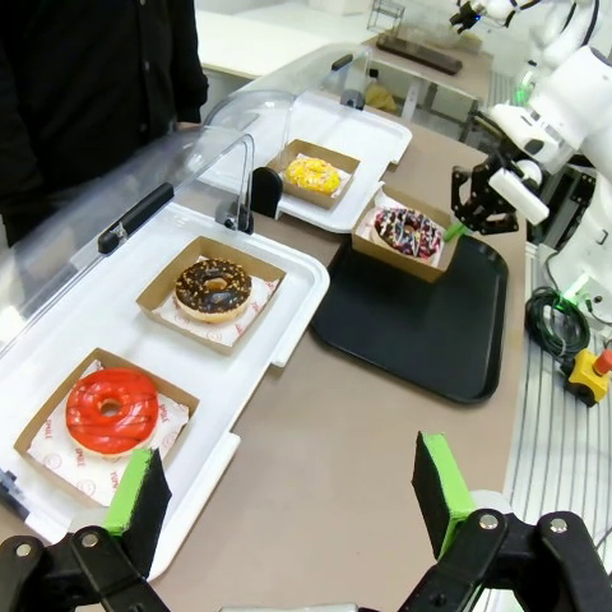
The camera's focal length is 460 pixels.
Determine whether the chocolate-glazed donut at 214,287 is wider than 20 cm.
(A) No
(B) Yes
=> A
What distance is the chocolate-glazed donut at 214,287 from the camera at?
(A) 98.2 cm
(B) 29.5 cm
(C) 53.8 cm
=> C
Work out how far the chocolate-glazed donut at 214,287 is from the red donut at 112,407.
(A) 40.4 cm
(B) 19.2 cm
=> B
